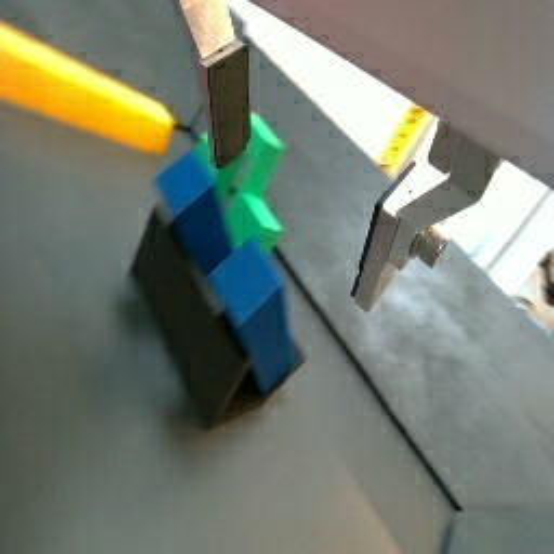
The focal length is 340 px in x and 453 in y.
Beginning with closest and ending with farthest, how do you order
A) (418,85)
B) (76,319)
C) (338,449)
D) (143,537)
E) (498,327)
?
(418,85) < (143,537) < (76,319) < (338,449) < (498,327)

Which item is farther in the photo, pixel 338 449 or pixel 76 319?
pixel 338 449

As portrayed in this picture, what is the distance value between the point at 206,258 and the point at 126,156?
20.8 cm

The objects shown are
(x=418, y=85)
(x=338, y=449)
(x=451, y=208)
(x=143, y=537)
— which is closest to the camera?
(x=418, y=85)

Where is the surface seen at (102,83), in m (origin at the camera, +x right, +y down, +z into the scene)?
(-0.185, -0.163, 0.371)

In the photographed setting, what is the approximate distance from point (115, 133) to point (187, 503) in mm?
332

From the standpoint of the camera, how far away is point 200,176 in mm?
214

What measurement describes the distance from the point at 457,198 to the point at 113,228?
0.897 ft

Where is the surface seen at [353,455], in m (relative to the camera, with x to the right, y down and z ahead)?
(0.072, 0.115, 0.293)

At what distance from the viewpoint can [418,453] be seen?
1.179ft

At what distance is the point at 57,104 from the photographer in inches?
13.31

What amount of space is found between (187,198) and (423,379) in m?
0.31

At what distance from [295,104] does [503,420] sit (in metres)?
0.45

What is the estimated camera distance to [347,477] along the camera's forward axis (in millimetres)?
270

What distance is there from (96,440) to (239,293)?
0.09 meters

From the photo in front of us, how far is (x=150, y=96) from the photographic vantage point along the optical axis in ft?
1.67

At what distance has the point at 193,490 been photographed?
186 millimetres

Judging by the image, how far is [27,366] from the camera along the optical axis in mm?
173

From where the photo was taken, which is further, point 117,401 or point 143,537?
point 117,401

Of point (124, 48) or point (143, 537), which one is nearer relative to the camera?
point (143, 537)

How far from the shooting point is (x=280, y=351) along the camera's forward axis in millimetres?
232

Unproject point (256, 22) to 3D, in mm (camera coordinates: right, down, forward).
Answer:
(-28, -389, 680)

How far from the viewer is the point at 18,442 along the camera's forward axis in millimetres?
150
